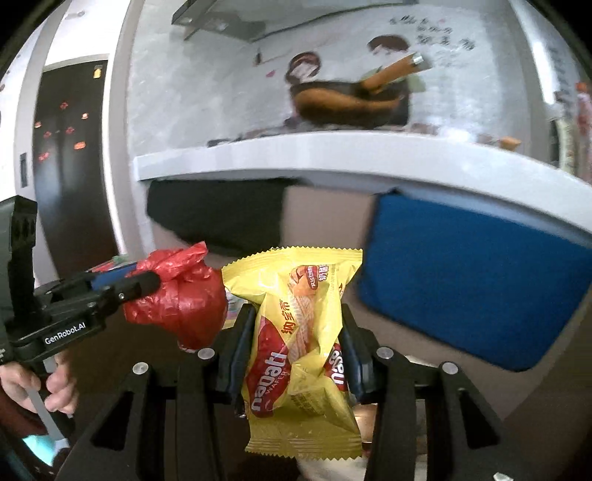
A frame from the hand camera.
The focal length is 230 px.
How far off is the yellow wrapper at (300, 333) from point (127, 141)? Answer in cm. Not visible? Then just say None.
104.9 cm.

